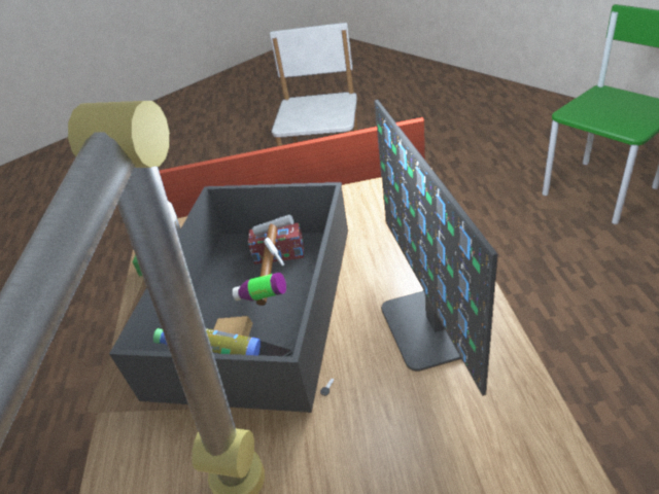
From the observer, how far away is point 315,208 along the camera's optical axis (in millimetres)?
1509

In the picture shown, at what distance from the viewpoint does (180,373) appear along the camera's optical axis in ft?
2.691

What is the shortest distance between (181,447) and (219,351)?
0.694ft

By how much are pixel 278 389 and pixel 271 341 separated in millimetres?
211

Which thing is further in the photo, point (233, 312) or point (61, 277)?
point (233, 312)

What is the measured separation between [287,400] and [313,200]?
0.595 meters

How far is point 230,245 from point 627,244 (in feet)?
6.261

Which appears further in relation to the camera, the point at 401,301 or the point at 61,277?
the point at 401,301

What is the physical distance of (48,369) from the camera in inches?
94.43

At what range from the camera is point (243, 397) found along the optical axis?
1120 millimetres

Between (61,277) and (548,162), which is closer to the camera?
(61,277)

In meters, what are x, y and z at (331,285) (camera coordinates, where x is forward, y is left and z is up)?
(1.313, -0.003, -0.095)

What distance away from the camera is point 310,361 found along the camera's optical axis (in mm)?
1106

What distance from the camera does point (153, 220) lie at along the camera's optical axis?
0.678 m

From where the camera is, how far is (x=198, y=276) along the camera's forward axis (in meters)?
1.466

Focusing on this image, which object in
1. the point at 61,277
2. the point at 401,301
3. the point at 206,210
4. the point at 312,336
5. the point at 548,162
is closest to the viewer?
the point at 61,277

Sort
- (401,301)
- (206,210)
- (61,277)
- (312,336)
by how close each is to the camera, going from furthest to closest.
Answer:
1. (206,210)
2. (401,301)
3. (312,336)
4. (61,277)

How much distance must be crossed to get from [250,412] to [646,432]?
56.32 inches

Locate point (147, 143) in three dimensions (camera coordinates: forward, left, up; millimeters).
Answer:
(626, 214, 121)

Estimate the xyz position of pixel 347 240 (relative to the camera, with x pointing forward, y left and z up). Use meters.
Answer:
(1.530, -0.051, 0.019)

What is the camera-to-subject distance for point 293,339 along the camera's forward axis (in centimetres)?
127.2

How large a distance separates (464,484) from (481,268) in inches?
16.77

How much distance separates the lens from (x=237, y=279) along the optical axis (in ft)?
4.799
